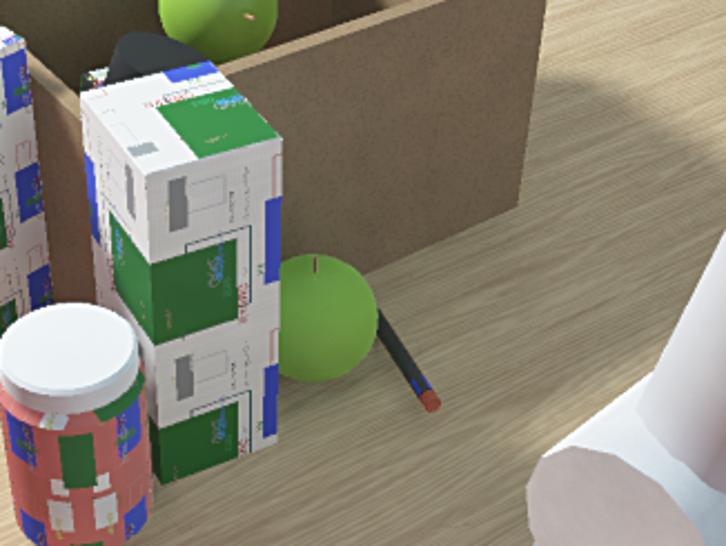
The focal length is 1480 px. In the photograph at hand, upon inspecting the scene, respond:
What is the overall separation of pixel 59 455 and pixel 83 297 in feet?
0.445

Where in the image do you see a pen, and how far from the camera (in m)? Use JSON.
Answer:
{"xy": [406, 364], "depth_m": 0.812}

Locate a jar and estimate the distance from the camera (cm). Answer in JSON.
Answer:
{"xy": [74, 429], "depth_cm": 64.8}

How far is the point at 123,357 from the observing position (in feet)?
2.153

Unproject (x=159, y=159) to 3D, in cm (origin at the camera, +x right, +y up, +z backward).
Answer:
(-8.7, 4.9, -63.4)

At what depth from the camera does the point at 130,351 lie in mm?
660

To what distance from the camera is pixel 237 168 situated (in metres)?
0.649

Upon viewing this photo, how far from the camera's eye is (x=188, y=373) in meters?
0.707

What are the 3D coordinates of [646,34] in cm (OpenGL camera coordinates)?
(21.6, 18.1, -113.1)

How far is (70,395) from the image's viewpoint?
63.9 centimetres

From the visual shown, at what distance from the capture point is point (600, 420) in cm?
60.2

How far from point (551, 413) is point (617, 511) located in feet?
0.724

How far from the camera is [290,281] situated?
77.7 cm

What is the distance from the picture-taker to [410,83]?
82.0 cm
